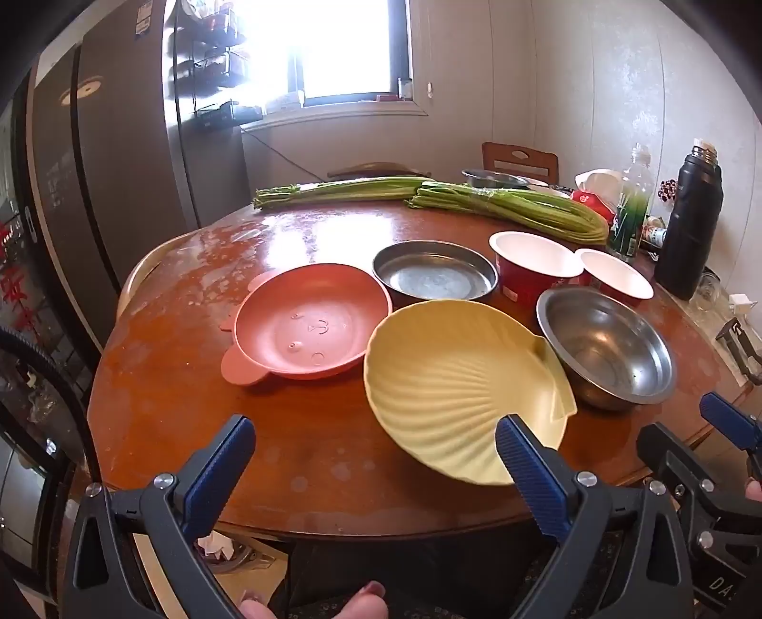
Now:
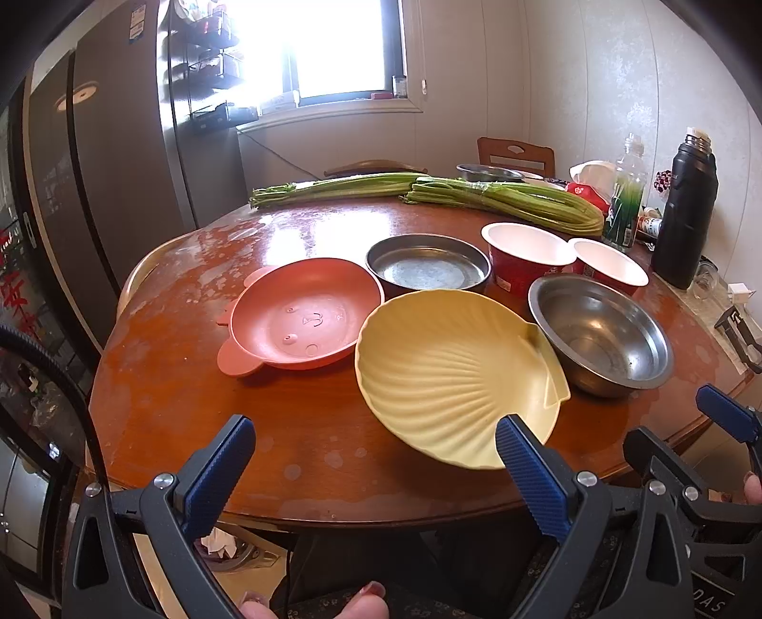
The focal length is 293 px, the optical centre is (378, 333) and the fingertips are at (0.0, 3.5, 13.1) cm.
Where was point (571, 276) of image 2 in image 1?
[578, 288]
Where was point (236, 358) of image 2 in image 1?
[240, 366]
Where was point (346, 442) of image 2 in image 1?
[354, 454]
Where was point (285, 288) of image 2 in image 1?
[290, 293]
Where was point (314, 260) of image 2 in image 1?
[320, 266]
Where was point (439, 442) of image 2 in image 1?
[447, 457]
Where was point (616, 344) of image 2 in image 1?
[620, 357]
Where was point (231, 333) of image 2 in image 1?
[235, 339]
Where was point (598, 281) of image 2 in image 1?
[604, 293]
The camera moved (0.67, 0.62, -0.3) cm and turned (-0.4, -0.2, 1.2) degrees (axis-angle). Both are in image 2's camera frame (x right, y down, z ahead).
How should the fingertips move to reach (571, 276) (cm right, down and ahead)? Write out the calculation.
Match in image 1: (578, 288)
Lens distortion: too large to triangulate
Depth by eye: about 23.2 cm
Right of the camera: about 18.5 cm
Down from the camera: about -5.4 cm
From the fingertips = (right, down, depth) - fingertips = (18.5, -5.4, 23.2) - (0.0, 3.5, 13.1) = (18.5, -8.9, 10.1) cm
Between the fingers? no
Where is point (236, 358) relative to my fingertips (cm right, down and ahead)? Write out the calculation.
Match in image 1: (240, 366)
Lens distortion: small
Corrected for the turn = (240, 366) rotated by (0.4, 0.2, -1.2) degrees = (242, 367)
Shift in y = 367 - 358 = 9 px, too small to triangulate
Depth by eye: about 19.3 cm
Right of the camera: about -10.2 cm
Down from the camera: about 1.9 cm
From the fingertips = (right, down, depth) - fingertips = (-10.2, 1.9, 19.3) - (0.0, 3.5, 13.1) = (-10.2, -1.6, 6.2) cm
Between the fingers? no
